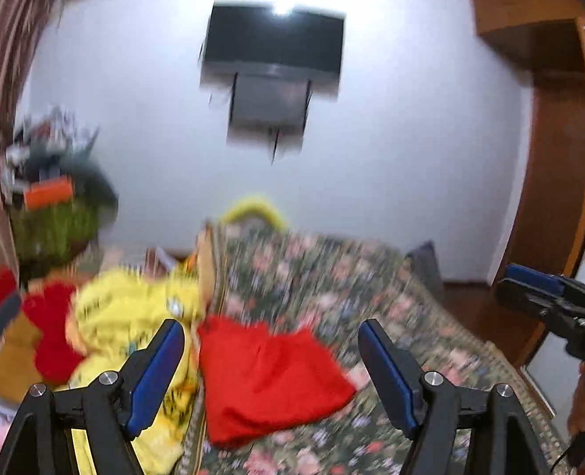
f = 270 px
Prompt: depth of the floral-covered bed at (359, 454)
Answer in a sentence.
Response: The floral-covered bed at (359, 454) is at a depth of 0.28 m.

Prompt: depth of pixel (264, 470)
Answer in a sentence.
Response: Pixel (264, 470) is at a depth of 0.27 m.

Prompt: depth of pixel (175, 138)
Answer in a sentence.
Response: Pixel (175, 138) is at a depth of 1.34 m.

